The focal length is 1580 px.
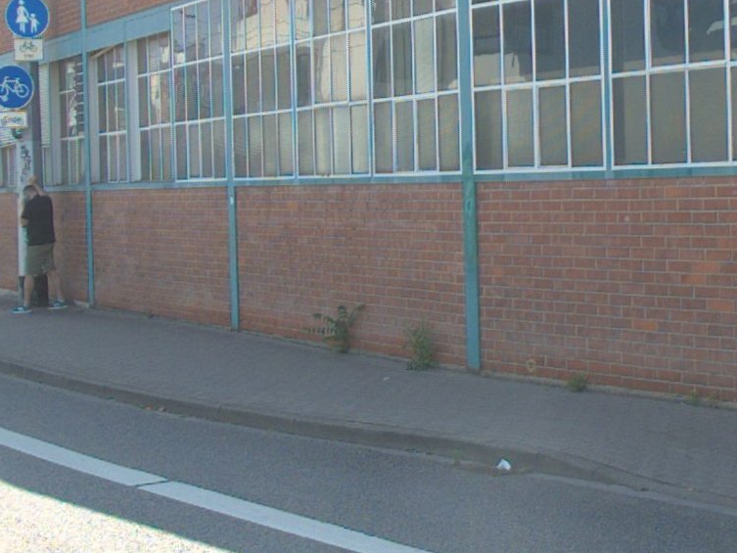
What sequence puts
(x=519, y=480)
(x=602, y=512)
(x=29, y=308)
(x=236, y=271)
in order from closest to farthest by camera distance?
1. (x=602, y=512)
2. (x=519, y=480)
3. (x=236, y=271)
4. (x=29, y=308)

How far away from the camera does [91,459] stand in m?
10.7

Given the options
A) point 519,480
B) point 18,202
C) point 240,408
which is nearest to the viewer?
point 519,480

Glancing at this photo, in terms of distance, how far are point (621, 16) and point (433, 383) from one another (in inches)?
126

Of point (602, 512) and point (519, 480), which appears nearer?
point (602, 512)

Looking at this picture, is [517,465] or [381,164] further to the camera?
[381,164]

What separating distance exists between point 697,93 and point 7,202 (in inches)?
646

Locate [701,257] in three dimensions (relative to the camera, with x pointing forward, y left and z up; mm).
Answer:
(10833, -2308, 123)

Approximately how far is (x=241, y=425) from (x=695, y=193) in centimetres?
379

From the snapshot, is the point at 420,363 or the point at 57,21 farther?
the point at 57,21

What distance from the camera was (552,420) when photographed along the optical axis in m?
10.7

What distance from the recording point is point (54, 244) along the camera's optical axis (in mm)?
22157

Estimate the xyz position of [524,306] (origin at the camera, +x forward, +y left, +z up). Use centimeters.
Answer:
(1242, -122, -23)

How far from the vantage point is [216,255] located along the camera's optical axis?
58.6 ft

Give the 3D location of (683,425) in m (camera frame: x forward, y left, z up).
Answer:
(10.10, -2.03, -0.92)

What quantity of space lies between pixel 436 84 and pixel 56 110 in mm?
9838

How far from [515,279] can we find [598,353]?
106 cm

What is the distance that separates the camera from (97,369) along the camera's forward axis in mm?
15282

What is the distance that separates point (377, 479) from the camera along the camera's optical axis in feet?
31.0

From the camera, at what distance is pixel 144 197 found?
19920 millimetres

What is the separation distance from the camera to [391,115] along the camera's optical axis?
14294mm

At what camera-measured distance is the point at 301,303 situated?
1596 cm

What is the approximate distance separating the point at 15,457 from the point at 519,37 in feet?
18.2
